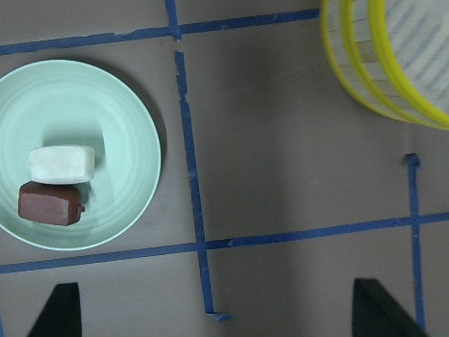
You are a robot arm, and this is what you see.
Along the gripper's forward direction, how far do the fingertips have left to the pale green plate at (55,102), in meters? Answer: 0.318
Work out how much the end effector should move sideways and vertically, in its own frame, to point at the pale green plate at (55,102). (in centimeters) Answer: left 14.5, up 5.5
